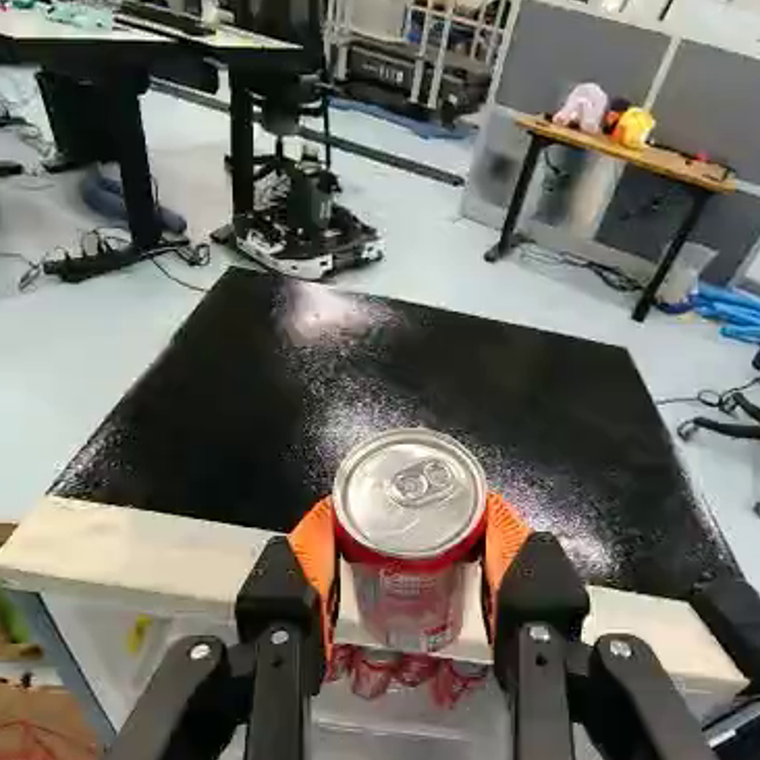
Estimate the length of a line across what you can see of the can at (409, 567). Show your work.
Actual span: about 9.9 cm
Opposite edges: (409, 428), (409, 650)
Apparent span = 650 - 428 = 222 px
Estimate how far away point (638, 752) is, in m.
0.11
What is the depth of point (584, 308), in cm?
265.3
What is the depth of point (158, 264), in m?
2.14
